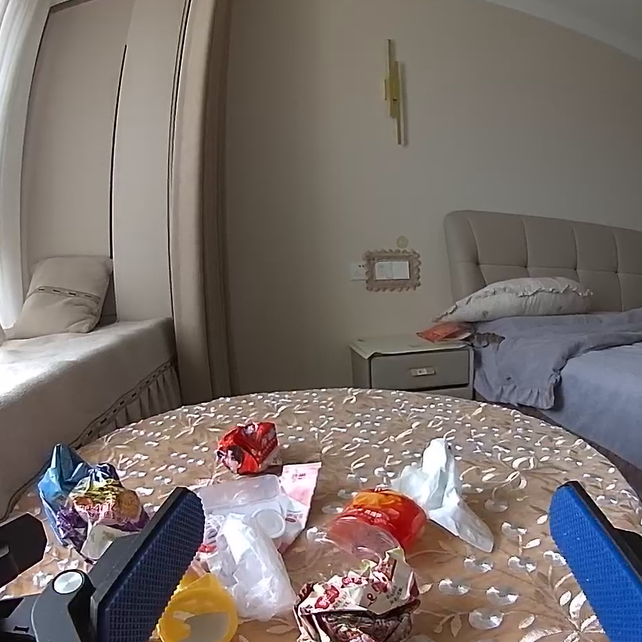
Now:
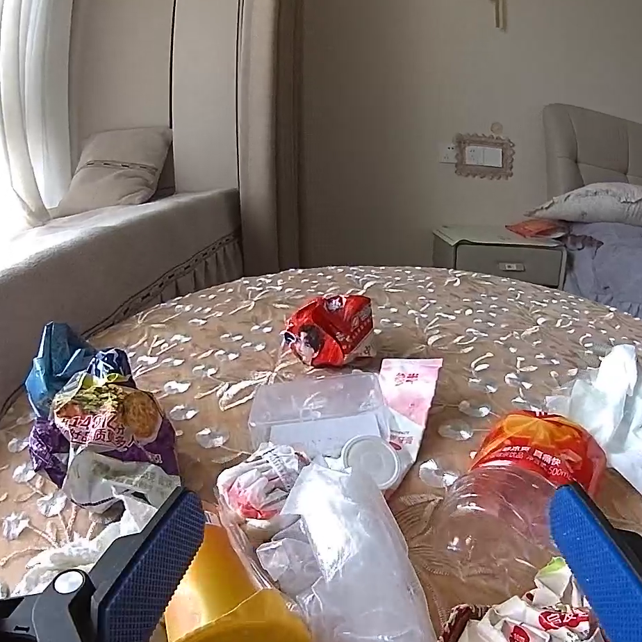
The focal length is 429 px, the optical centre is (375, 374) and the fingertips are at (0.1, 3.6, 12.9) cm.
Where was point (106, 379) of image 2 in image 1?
[105, 482]
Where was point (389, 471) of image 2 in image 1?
[279, 528]
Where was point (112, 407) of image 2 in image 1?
[113, 499]
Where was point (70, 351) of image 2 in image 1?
[73, 464]
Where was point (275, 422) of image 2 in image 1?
[214, 508]
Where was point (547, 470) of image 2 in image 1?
[372, 520]
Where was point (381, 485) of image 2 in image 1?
[273, 535]
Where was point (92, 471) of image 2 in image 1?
[102, 538]
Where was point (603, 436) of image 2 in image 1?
[422, 500]
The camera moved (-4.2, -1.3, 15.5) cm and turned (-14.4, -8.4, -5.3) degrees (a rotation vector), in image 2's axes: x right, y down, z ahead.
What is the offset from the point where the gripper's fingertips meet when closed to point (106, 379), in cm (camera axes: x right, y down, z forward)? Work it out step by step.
Same point in image 1: (105, 482)
Lens distortion: too large to triangulate
Estimated depth ≈ 21.8 cm
Right of the camera ≈ -16.0 cm
Down from the camera ≈ 0.3 cm
Offset = (right, down, depth) − fingertips = (-16.0, 0.3, 21.8) − (0.1, 3.6, 12.9) = (-16.1, -3.3, 8.9) cm
Would closing now pinch that exact spot? no
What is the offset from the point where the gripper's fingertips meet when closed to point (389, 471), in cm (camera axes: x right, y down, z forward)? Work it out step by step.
Same point in image 1: (279, 528)
Lens distortion: too large to triangulate
Estimated depth ≈ 20.2 cm
Right of the camera = (x − centre x) × depth / focal length = (389 − 375) × 20.2 / 429 = 0.7 cm
Down from the camera = (y − centre y) × depth / focal length = (471 − 374) × 20.2 / 429 = 4.6 cm
Offset = (right, down, depth) − fingertips = (0.7, 4.6, 20.2) − (0.1, 3.6, 12.9) = (0.6, 1.0, 7.3) cm
Would closing now pinch that exact spot? no
